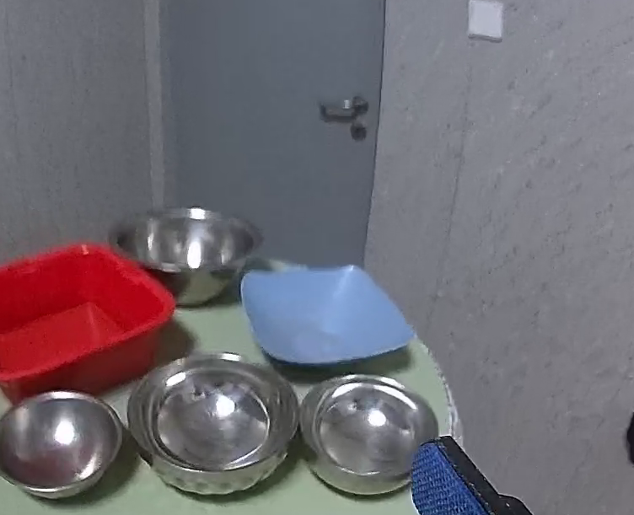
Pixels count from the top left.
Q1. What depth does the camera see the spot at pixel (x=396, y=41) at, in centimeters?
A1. The camera is 119.9 centimeters from the spot at pixel (x=396, y=41).

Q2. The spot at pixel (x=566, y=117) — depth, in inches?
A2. Around 40.1 inches.

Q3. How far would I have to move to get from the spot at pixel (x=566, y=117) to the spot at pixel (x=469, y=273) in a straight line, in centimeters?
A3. Approximately 46.2 centimeters.

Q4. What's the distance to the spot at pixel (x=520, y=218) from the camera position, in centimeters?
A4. That's 116.0 centimeters.

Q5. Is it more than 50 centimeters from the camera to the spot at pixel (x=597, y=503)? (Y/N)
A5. Y.

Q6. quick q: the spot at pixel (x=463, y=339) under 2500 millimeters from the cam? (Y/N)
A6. Y.

